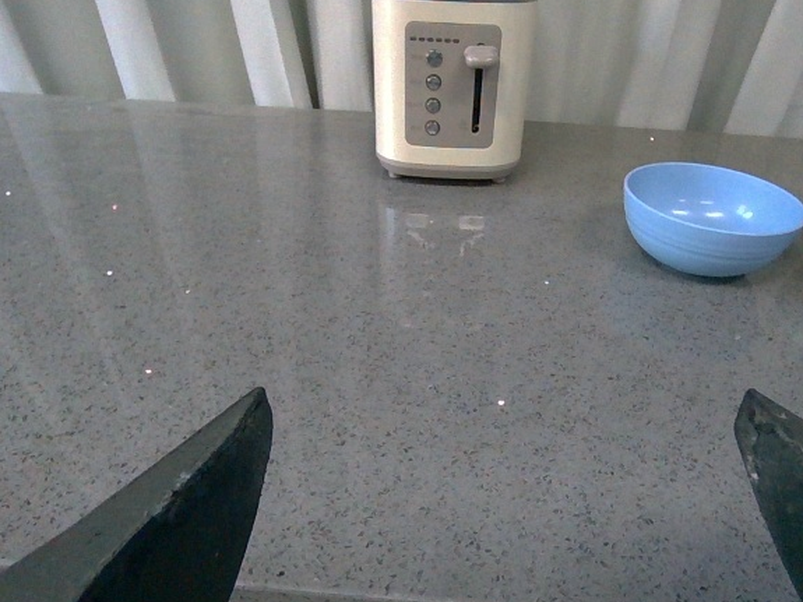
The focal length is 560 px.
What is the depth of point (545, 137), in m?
0.726
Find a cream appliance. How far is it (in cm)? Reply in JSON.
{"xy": [451, 28], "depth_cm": 48.1}
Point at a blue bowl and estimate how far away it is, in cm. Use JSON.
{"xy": [724, 203], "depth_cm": 47.5}
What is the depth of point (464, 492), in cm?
25.8
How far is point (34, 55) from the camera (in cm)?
79.7
